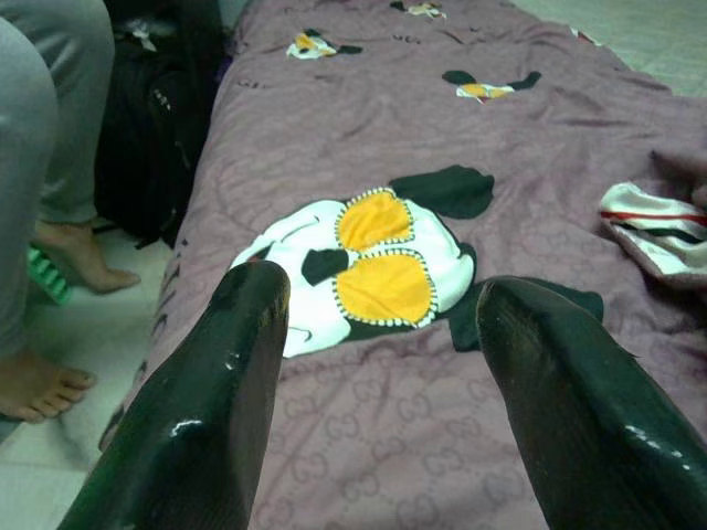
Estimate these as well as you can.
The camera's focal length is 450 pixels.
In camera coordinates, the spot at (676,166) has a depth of 0.35 m.
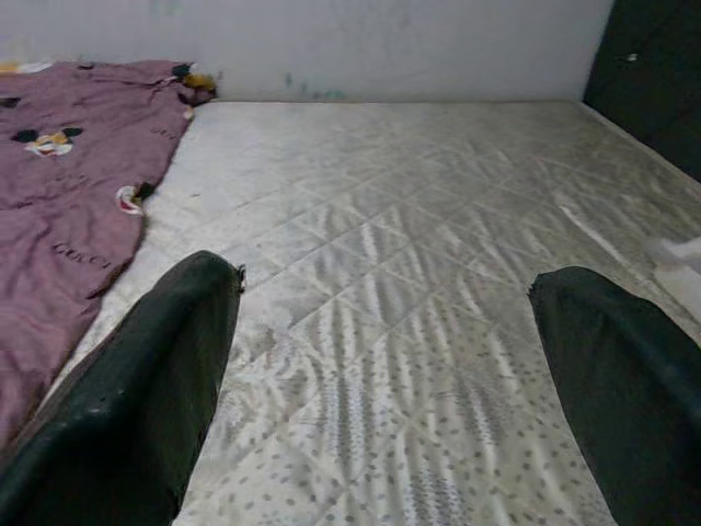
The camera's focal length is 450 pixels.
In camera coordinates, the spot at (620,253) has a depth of 0.74 m.
